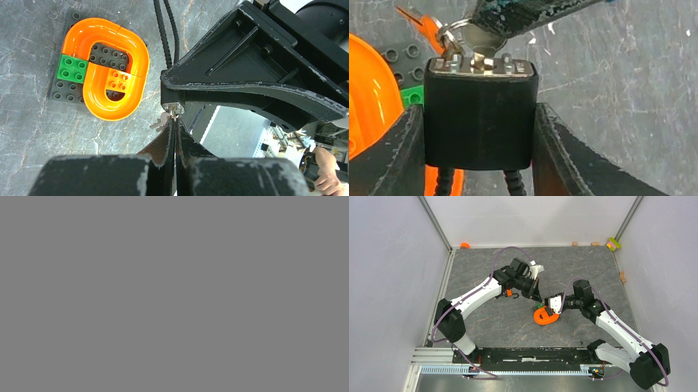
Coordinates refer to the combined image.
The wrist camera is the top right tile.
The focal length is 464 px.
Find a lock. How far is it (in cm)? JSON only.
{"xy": [480, 111], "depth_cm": 13.4}
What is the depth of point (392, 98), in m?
0.28
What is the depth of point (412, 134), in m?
0.11
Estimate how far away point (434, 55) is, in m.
0.34
